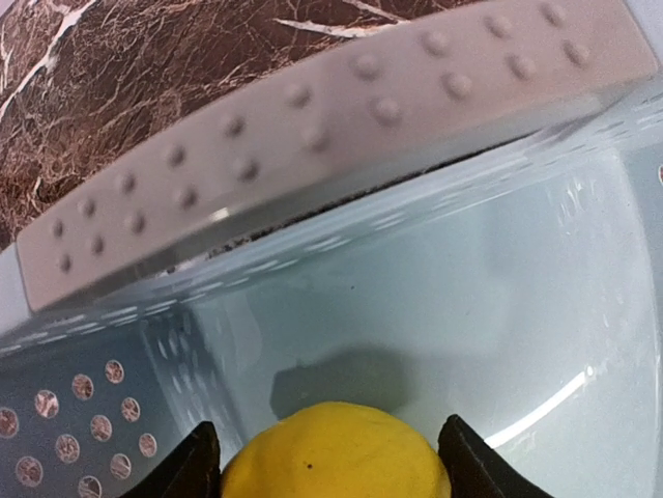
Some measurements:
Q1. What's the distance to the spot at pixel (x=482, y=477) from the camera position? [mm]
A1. 62 mm or so.

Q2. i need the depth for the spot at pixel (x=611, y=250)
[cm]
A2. Depth: 9.5 cm.

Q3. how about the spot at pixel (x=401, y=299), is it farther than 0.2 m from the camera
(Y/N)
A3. N.

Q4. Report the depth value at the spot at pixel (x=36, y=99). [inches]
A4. Approximately 5.4 in.

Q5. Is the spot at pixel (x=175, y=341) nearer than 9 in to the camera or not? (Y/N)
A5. Y.

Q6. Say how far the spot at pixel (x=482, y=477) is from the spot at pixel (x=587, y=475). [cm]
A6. Around 9.2 cm.

